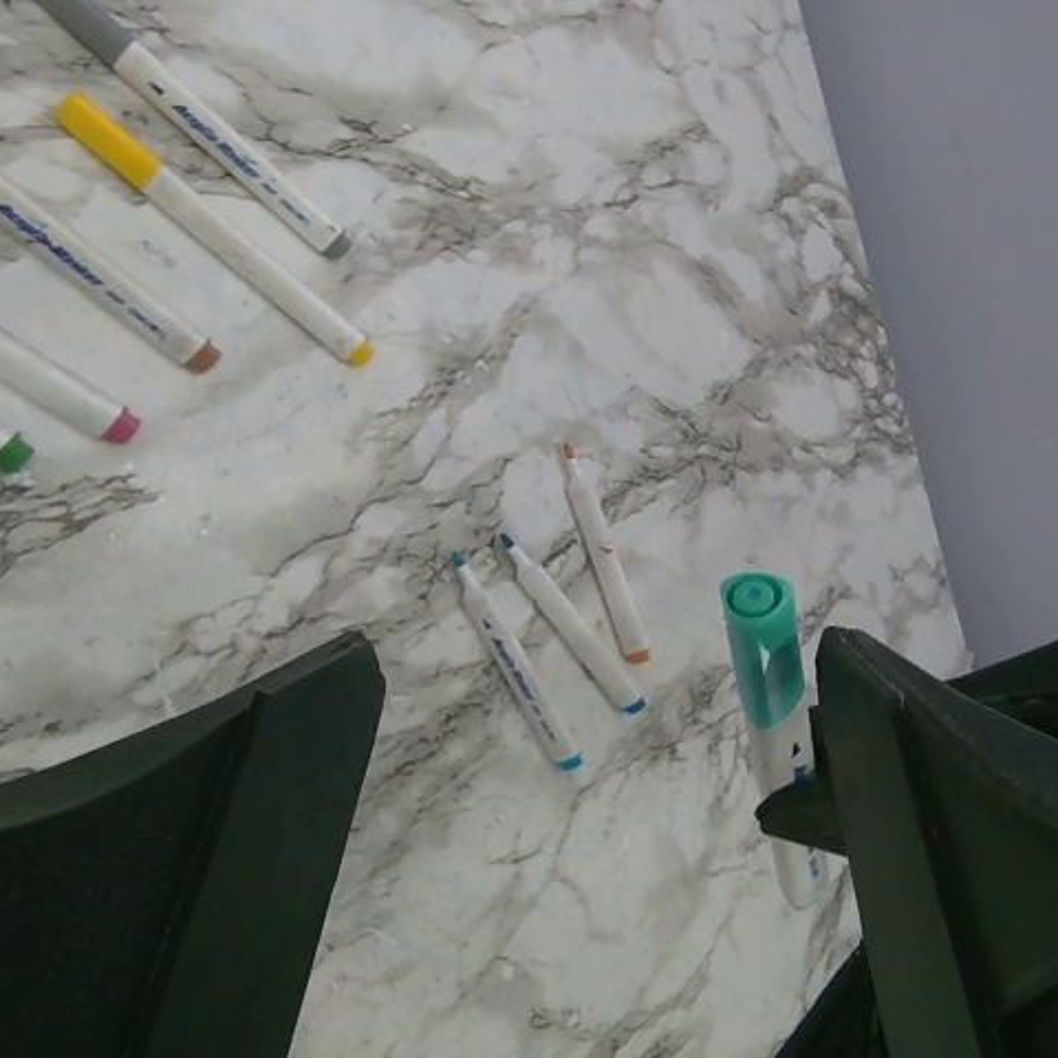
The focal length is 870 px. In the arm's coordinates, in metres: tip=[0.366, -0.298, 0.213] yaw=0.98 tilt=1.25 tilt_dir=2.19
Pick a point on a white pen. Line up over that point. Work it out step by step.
White pen: pixel (602, 666)
Going straight down, the gripper lands at: (184, 691)
Gap right in the picture ≈ 0.181 m
Gap up in the picture ≈ 0.016 m
Picture right, in the arm's axes = (cos(yaw), sin(yaw)) = (cos(0.98), sin(0.98)) = (0.557, 0.830)
Picture up, in the arm's axes = (-sin(yaw), cos(yaw)) = (-0.830, 0.557)
Move = gap right × picture right + gap up × picture up = 0.181 × (0.557, 0.830) + 0.016 × (-0.830, 0.557) = (0.088, 0.159) m
Target = tip + move = (0.366, -0.298) + (0.088, 0.159) = (0.454, -0.139) m
Length of the move = √(0.088² + 0.159²) = 0.182 m
Lined up before moving (within 0.02 m)? 0.182 ≥ 0.02, so no
